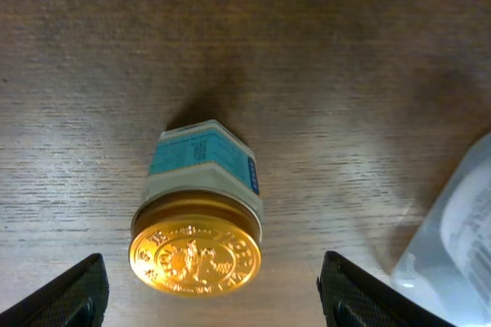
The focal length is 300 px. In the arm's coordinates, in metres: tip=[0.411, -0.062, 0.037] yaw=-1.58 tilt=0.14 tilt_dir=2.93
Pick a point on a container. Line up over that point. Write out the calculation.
Container: at (195, 226)
Spot straight below the gripper: (213, 268)
Gap right in the image ≈ -0.005 m
Gap up in the image ≈ 0.023 m
Image right, in the arm's axes = (cos(yaw), sin(yaw)) = (cos(-1.58), sin(-1.58)) = (-0.009, -1.000)
Image up, in the arm's axes = (-sin(yaw), cos(yaw)) = (1.000, -0.009)
Move = gap right × image right + gap up × image up = -0.005 × (-0.009, -1.000) + 0.023 × (1.000, -0.009) = (0.023, 0.005) m
Goal = tip + move = (0.411, -0.062) + (0.023, 0.005) = (0.434, -0.057) m
Length of the move = √(0.023² + 0.005²) = 0.024 m
Lined up already (within 0.02 m)? 0.024 ≥ 0.02, so no
